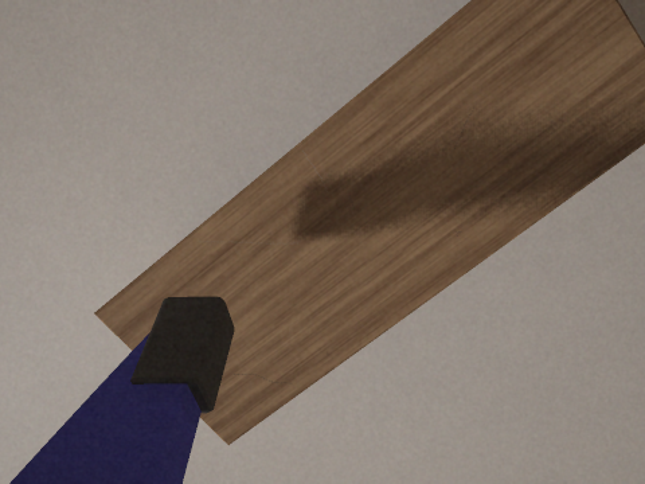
Question: What's the lateral misalignment of the block at (407, 191) relative to the jaws?
Answer: 0.007 metres to the left

Question: How far is the spot at pixel (473, 441) from my fingertips?
Answer: 0.109 metres

Question: How far off are the gripper fingertips from the spot at pixel (260, 328)?
Answer: 0.047 metres

Question: How far is the spot at pixel (458, 340) from the end effector fingertips?
Answer: 0.083 metres

Question: would 0.011 metres of forward travel leave the gripper short of the block at (407, 191)
Yes or no?
Answer: yes

